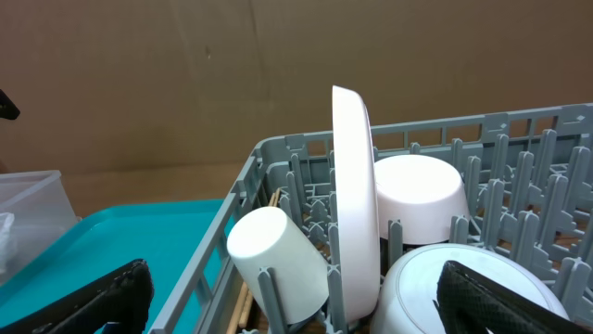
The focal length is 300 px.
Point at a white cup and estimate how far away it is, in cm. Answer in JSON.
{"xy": [266, 241], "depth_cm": 23.6}
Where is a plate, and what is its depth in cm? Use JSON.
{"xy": [353, 142], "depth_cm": 17.3}
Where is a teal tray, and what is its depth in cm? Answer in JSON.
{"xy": [153, 232], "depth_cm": 46.3}
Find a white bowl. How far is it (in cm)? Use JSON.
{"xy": [406, 315], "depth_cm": 17.0}
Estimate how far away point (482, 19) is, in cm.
48.7
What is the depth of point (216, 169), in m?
0.650
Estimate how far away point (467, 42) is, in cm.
50.5
